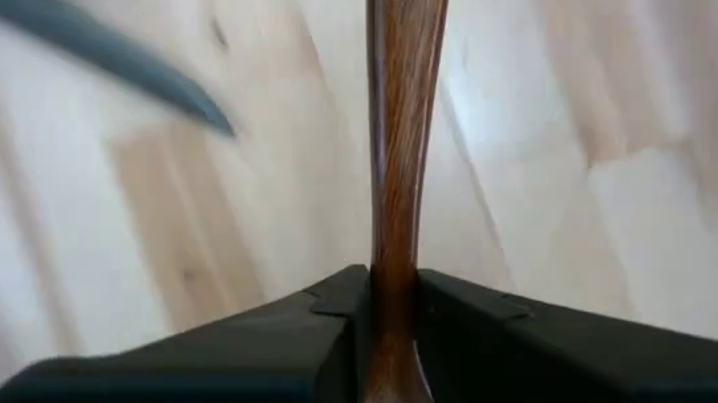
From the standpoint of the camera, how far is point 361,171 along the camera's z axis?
167mm

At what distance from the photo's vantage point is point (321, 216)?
0.17 meters

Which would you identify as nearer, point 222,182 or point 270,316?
point 270,316

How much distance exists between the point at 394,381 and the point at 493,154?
99 mm

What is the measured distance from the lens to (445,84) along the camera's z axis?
0.17 metres

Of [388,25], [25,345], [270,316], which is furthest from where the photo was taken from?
[25,345]

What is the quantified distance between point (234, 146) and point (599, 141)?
0.14m

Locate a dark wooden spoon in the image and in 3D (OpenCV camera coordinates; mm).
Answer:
(402, 130), at (10, -16, 97)

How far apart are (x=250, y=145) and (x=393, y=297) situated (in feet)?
0.31

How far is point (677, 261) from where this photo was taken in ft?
0.55

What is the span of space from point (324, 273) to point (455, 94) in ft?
0.28

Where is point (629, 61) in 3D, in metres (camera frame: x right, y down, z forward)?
(0.106, -0.055, 0.169)

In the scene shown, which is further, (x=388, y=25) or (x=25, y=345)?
(x=25, y=345)

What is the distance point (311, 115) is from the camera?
167 millimetres

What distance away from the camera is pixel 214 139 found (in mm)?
167

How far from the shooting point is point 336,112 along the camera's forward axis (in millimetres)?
167

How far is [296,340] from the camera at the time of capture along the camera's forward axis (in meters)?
0.05

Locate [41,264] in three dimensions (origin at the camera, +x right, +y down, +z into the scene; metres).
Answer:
(-0.124, 0.025, 0.165)
